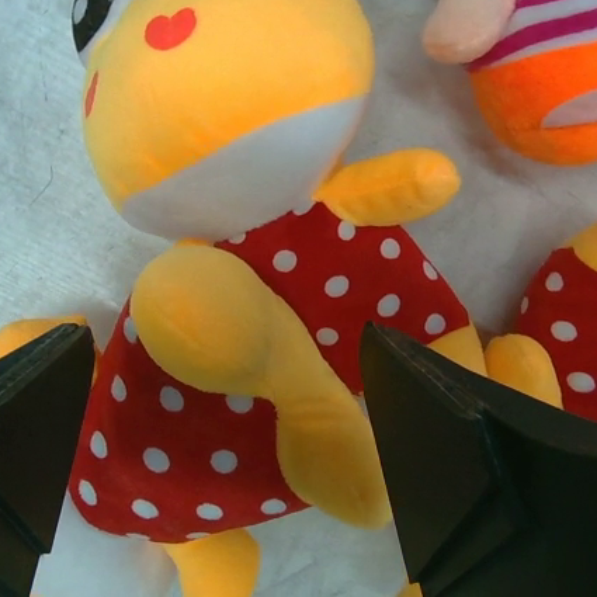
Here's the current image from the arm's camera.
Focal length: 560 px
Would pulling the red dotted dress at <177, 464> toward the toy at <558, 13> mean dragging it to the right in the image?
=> yes
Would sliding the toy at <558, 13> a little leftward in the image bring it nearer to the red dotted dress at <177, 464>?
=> yes
